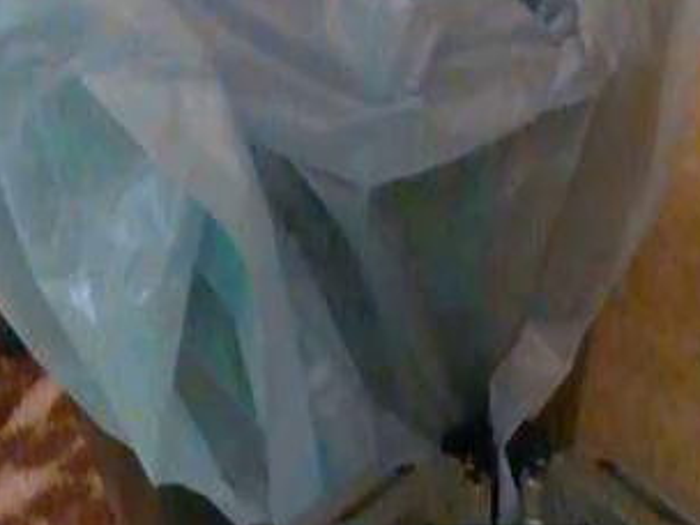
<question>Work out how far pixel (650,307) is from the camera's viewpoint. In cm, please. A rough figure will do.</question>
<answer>47 centimeters</answer>
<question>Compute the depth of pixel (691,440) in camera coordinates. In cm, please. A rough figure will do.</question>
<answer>41 centimeters</answer>
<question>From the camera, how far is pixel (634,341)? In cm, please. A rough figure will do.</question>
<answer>45 centimeters</answer>
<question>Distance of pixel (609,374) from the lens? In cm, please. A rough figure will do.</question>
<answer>44 centimeters</answer>
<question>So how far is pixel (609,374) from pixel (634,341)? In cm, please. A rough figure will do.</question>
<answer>3 centimeters</answer>
